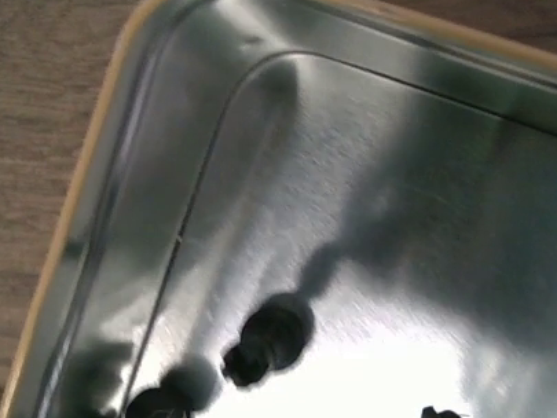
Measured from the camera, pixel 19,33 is 16.5 centimeters away.
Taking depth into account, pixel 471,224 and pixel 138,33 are 8.8 centimeters apart.
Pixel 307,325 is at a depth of 14.2 centimeters.
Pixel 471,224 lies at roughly 13.1 centimeters from the camera.
